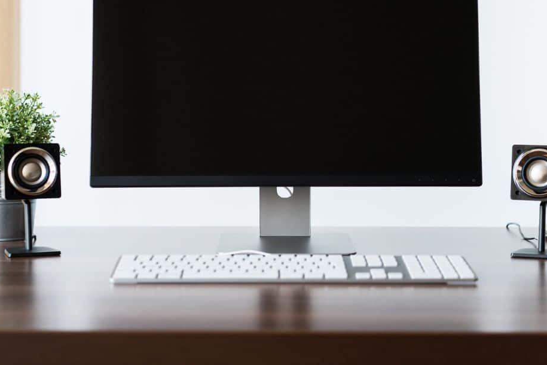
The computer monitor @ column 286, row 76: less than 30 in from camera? Nope
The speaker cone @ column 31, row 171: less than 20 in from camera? Nope
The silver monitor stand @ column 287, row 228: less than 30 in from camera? Nope
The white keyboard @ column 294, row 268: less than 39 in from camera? Nope
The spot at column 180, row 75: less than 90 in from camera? Yep
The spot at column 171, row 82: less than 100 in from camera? Yep
